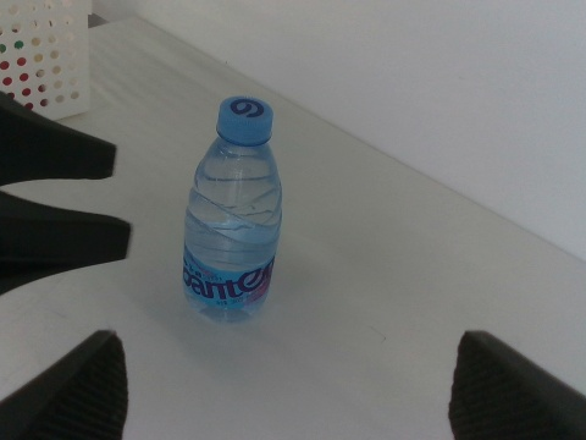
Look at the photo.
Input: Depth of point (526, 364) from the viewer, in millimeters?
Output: 102 mm
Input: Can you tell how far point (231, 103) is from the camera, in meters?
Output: 0.323 m
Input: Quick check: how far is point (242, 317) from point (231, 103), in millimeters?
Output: 159 mm
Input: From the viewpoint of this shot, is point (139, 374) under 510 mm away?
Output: yes
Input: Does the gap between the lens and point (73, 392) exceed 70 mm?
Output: yes
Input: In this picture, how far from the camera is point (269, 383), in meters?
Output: 0.373 m
